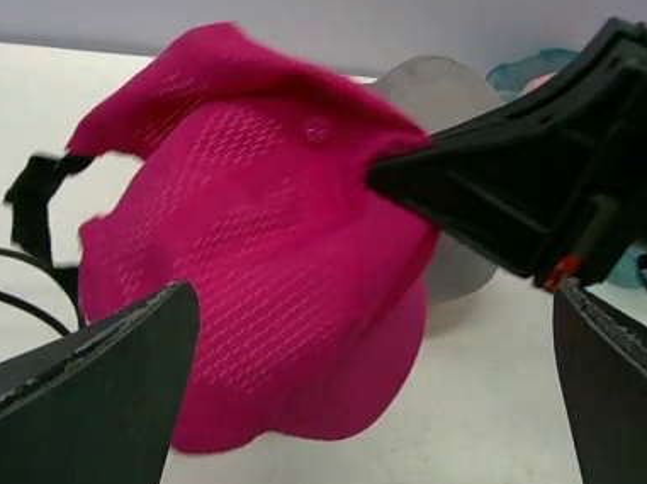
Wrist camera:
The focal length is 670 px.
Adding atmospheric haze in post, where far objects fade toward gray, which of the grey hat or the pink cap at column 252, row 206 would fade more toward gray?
the grey hat

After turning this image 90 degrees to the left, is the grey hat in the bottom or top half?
top

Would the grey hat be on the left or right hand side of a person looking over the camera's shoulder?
right

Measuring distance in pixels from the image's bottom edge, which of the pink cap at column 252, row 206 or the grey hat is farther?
the grey hat

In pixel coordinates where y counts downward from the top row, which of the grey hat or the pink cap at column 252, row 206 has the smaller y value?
the grey hat

